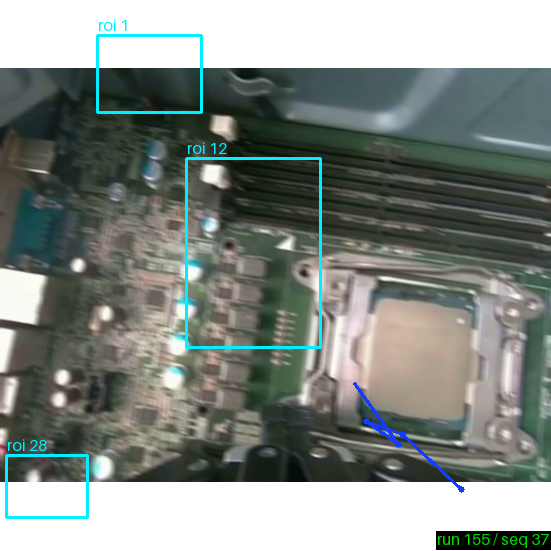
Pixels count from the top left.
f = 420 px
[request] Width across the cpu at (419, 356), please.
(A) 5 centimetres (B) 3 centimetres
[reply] A
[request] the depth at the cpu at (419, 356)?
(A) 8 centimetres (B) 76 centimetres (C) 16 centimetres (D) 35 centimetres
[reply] C
